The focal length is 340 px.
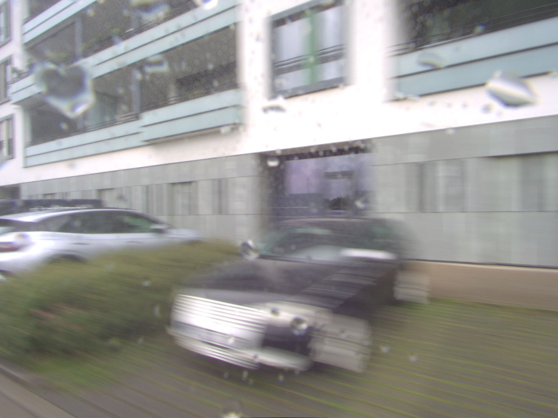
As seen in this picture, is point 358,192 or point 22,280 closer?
point 22,280

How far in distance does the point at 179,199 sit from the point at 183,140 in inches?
89.0

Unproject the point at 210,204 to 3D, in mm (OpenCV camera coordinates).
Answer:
(-2510, -141, 12679)

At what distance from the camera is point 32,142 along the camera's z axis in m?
21.1

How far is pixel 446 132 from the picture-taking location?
27.7 ft

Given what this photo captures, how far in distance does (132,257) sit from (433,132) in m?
7.45

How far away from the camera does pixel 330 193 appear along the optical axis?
11379 mm

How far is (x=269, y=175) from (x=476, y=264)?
22.7ft

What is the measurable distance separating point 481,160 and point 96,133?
16.5 metres

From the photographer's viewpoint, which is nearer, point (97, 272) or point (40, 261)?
point (97, 272)

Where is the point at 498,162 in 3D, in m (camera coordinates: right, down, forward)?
(5.16, -1.05, 8.01)

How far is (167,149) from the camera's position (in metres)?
14.0

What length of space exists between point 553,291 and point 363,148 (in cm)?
646

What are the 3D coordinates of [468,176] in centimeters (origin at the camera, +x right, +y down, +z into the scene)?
(454, -74, 819)

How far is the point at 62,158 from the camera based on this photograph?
18.7 m

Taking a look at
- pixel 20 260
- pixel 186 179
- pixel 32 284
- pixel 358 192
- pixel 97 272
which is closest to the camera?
pixel 32 284

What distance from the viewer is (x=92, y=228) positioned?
690 cm

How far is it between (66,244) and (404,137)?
7968mm

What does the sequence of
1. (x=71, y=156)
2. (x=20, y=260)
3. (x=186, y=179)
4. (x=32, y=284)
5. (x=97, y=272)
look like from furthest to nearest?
1. (x=71, y=156)
2. (x=186, y=179)
3. (x=20, y=260)
4. (x=97, y=272)
5. (x=32, y=284)

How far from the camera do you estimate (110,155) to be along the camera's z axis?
1616 cm

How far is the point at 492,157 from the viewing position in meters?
8.03

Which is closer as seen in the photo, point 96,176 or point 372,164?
point 372,164

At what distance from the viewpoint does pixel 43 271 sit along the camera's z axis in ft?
14.6
